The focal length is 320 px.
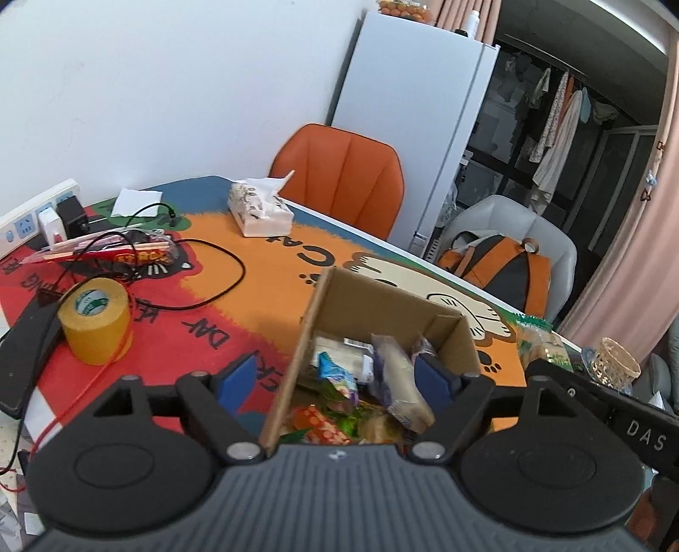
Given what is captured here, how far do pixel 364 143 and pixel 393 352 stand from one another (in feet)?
3.155

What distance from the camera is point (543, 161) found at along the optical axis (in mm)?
1971

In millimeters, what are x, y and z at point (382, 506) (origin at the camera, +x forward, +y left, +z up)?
(45, -8, -39)

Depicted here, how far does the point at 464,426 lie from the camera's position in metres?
0.069

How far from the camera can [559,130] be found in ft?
5.858

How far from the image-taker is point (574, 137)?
2238 millimetres

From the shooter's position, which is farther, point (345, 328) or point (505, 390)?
point (345, 328)

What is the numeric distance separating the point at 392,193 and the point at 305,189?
304 mm

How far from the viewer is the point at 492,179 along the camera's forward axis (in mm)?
2825

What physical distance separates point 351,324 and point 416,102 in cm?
100.1

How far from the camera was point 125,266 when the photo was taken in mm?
349

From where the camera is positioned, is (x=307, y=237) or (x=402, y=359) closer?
(x=402, y=359)

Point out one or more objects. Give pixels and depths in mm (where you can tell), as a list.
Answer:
- clear-wrapped biscuit bar (401, 382)
- open cardboard box (384, 309): 315 mm

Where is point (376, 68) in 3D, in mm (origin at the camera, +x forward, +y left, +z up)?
(976, -147, 803)

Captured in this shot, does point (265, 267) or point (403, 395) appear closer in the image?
point (403, 395)

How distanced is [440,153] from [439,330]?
3.071ft

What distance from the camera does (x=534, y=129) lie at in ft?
6.330

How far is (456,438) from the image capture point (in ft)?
0.210
